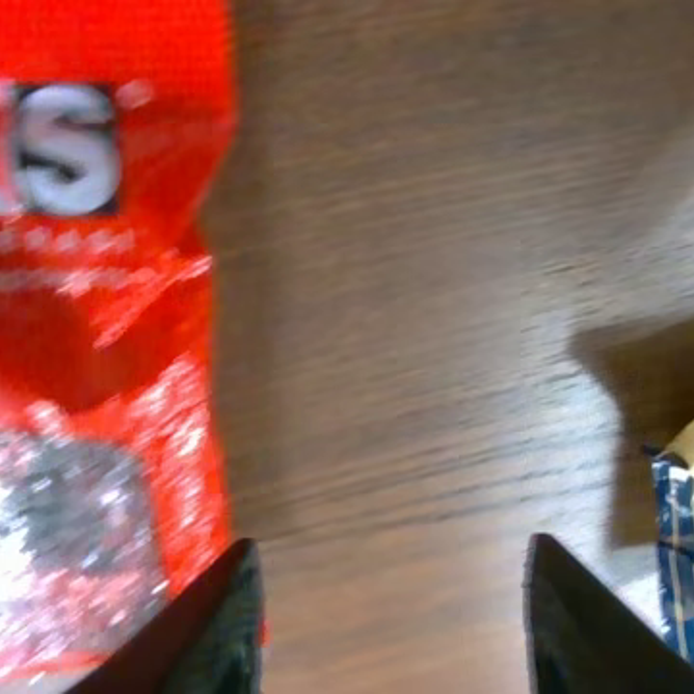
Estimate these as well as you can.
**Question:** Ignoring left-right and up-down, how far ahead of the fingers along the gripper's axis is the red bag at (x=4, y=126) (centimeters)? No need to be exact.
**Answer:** 3 cm.

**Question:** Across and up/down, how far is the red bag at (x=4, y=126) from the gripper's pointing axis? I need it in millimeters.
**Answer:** Left: 58 mm; up: 61 mm.

